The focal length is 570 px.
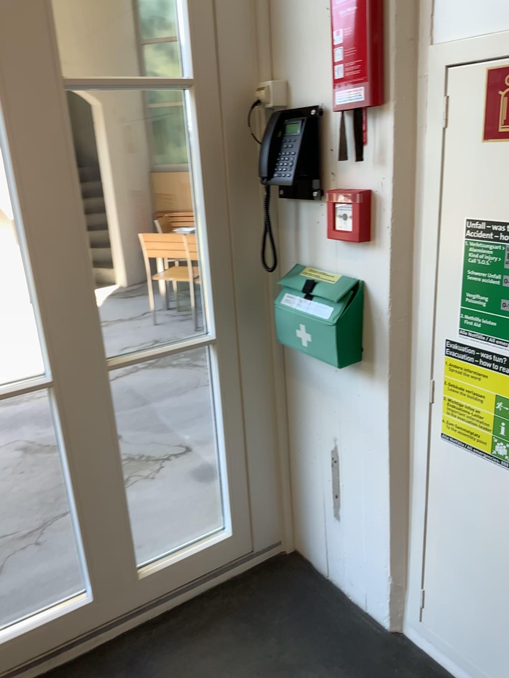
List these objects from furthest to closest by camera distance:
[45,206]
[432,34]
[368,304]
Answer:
[368,304]
[45,206]
[432,34]

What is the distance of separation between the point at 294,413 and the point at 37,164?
1.19 m

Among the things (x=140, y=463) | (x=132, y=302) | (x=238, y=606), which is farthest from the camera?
(x=132, y=302)

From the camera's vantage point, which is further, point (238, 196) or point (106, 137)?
point (106, 137)

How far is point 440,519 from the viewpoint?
159 cm

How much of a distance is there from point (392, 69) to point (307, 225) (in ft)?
1.74

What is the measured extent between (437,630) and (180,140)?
2034mm

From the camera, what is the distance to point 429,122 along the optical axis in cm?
133

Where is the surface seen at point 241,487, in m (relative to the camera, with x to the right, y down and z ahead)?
(-0.04, 0.58, 2.10)

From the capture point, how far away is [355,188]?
1.52m

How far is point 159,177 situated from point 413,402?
5.50 ft

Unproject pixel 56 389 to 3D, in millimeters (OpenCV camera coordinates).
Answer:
(-564, 165, 1618)

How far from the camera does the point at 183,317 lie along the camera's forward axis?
278cm

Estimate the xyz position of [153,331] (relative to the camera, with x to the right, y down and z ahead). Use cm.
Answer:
(-55, 0, 316)

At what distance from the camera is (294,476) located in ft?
7.11

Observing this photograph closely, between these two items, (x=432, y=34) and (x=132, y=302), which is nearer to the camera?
(x=432, y=34)

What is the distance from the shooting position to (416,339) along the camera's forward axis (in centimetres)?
154

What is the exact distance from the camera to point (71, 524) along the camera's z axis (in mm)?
2469

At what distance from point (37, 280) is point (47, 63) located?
0.55 metres

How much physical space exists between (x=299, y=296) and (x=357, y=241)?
0.26 meters

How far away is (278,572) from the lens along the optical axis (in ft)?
7.07

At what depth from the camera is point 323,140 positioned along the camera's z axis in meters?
1.54

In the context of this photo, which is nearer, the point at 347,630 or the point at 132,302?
the point at 347,630
